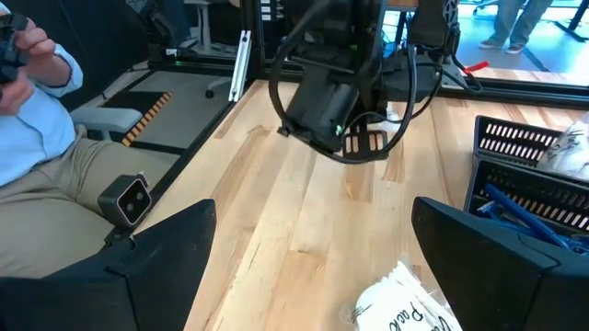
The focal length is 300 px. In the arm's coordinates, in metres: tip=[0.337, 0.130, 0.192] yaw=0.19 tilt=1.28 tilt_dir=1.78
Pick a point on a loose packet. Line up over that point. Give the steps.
Loose packet: at (404, 299)
Where the gripper would land: below the picture
Gap right in the picture ≈ 0.077 m
Gap up in the picture ≈ 0.064 m
Picture right, in the arm's axes = (cos(yaw), sin(yaw)) = (cos(0.19), sin(0.19)) = (0.982, 0.189)
Picture up, in the arm's axes = (-sin(yaw), cos(yaw)) = (-0.189, 0.982)
Move = gap right × picture right + gap up × picture up = 0.077 × (0.982, 0.189) + 0.064 × (-0.189, 0.982) = (0.064, 0.077) m
Goal = tip + move = (0.337, 0.130) + (0.064, 0.077) = (0.401, 0.207) m
Distance to move = √(0.064² + 0.077²) = 0.100 m
Lined up before moving (within 0.02 m)? 0.100 ≥ 0.02, so no
